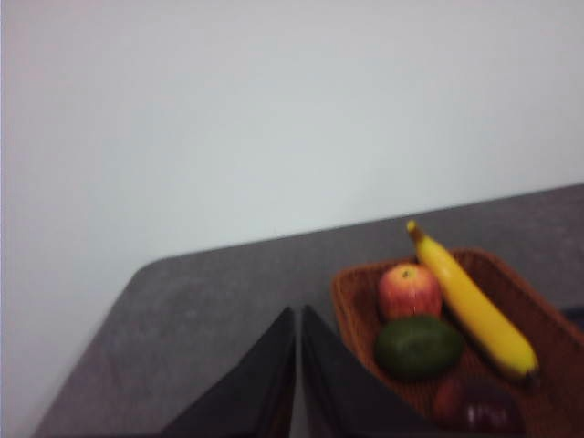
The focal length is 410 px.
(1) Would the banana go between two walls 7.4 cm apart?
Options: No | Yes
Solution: Yes
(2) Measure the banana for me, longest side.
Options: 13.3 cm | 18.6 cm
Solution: 18.6 cm
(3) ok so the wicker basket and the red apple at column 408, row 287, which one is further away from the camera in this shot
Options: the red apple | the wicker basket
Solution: the red apple
